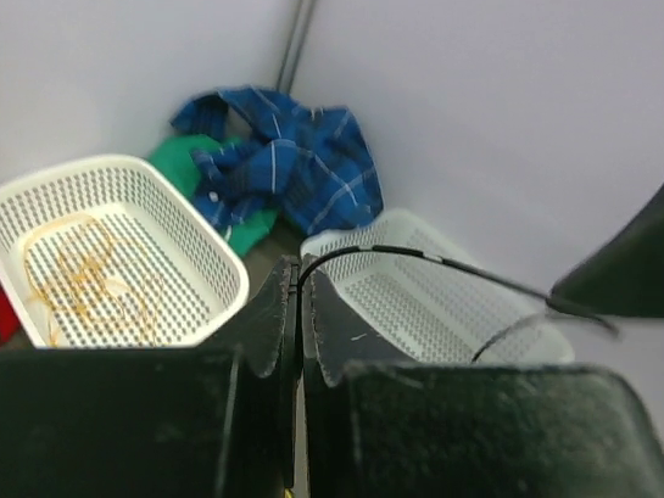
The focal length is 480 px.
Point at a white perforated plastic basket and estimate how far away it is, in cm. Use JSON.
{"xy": [165, 281], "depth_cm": 66.3}
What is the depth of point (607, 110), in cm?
57.7
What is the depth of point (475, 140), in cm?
70.8
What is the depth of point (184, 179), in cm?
75.0
